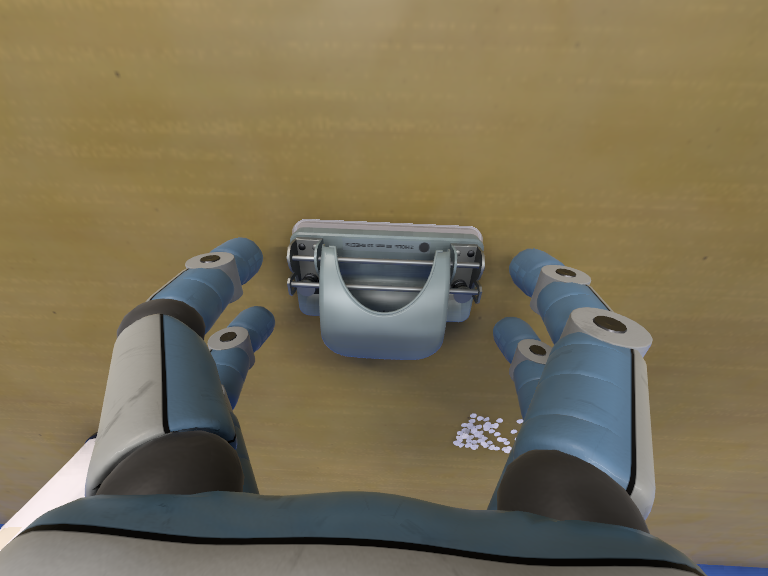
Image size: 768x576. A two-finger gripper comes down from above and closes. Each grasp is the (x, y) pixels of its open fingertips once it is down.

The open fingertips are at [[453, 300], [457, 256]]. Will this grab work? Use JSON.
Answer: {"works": false, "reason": "finger_hits_object"}

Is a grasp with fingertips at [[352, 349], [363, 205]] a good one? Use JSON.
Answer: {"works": true}

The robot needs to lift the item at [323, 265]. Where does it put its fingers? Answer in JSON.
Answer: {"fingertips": [[449, 323], [462, 225]]}

